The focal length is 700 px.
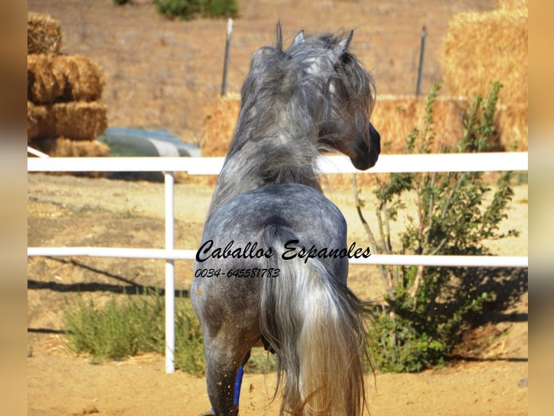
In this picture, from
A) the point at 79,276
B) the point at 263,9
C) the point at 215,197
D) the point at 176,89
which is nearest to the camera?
the point at 215,197

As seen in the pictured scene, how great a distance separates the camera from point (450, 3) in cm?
3137

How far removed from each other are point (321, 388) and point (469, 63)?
11.8 meters

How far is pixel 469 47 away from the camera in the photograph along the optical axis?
43.1ft

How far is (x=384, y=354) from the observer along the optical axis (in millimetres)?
5082

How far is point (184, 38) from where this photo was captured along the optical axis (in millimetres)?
27674

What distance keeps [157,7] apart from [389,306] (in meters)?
28.5

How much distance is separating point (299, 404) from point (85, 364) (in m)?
3.49

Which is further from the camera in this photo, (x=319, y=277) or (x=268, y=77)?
(x=268, y=77)

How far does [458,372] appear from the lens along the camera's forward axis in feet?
16.4

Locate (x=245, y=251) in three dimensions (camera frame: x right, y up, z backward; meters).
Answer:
(-0.11, -0.15, -2.46)

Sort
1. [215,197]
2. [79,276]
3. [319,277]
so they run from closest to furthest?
[319,277], [215,197], [79,276]

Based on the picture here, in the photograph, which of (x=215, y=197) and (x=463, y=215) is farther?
(x=463, y=215)

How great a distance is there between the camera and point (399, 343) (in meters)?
5.13

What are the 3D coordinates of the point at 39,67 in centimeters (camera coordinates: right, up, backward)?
(-385, 228, -1130)

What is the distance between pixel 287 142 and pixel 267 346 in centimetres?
83

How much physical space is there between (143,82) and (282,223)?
2128 centimetres

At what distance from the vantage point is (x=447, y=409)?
4.35 metres

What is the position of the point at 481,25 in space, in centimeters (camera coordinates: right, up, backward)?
(384, 342, -1310)

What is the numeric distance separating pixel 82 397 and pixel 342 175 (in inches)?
215

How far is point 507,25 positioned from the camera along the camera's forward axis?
42.2 feet

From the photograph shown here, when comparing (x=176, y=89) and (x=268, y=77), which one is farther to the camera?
(x=176, y=89)

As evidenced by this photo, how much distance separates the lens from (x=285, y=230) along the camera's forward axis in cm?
244
